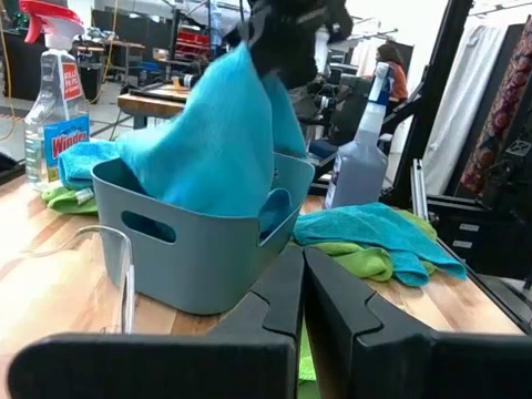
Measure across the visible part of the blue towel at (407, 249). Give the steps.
Real size ≈ 24.4 cm
Endpoints: (310, 213), (464, 270)
Size in pixels = √((464 - 310)² + (270 - 213)²) = 164 px
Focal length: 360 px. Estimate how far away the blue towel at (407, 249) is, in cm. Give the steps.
Distance from the camera = focal length × real size / size in pixels = 360 × 24.4 / 164 = 53.6 cm
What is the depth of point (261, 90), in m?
0.341
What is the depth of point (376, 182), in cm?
63.8
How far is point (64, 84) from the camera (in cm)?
53.8
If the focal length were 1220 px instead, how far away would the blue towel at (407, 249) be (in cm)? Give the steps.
Distance from the camera = focal length × real size / size in pixels = 1220 × 24.4 / 164 = 181.5 cm
